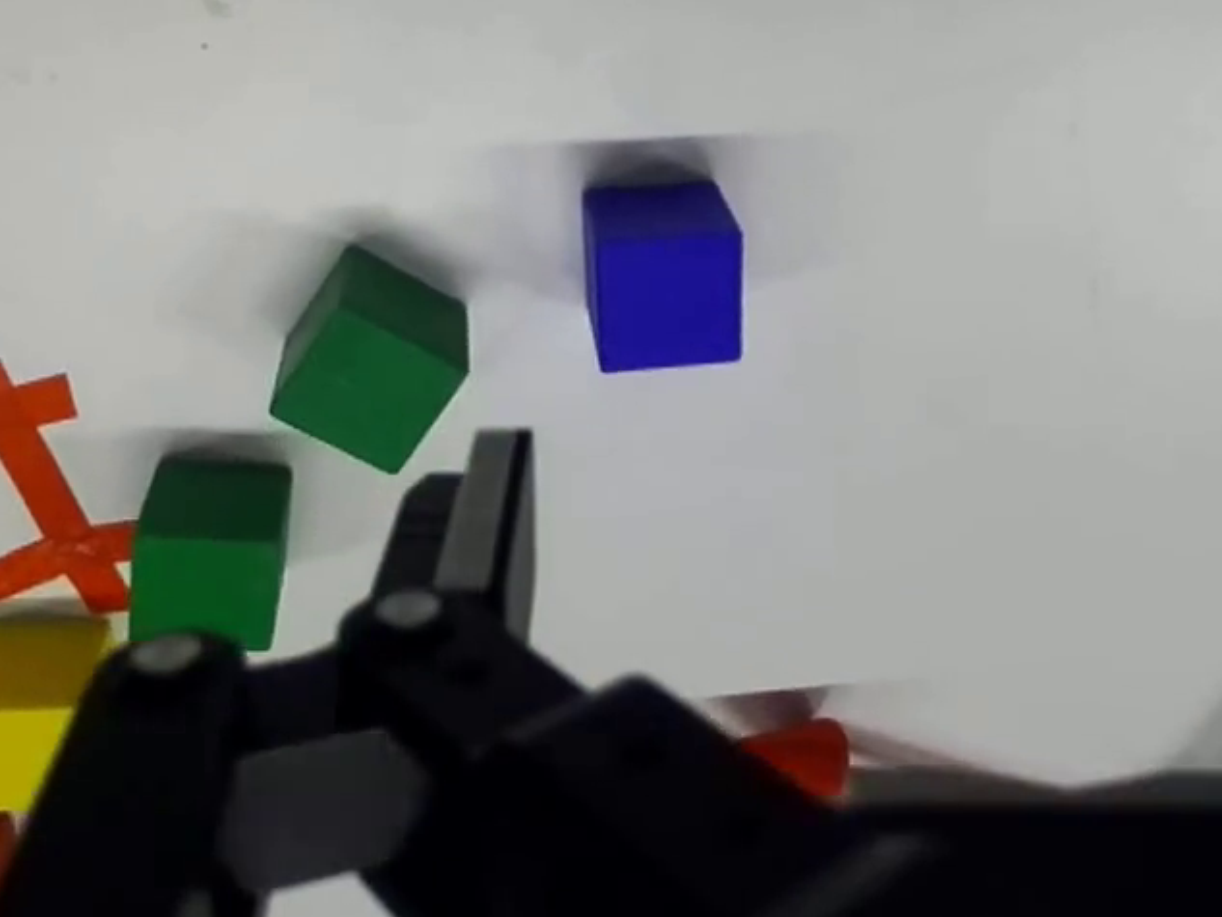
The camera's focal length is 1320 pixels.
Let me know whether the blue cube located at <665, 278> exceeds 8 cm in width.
no
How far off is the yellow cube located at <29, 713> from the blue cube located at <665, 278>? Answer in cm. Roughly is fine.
roughly 28 cm
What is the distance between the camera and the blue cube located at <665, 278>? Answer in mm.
roughly 439 mm
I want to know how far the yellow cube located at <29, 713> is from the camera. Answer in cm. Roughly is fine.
roughly 48 cm
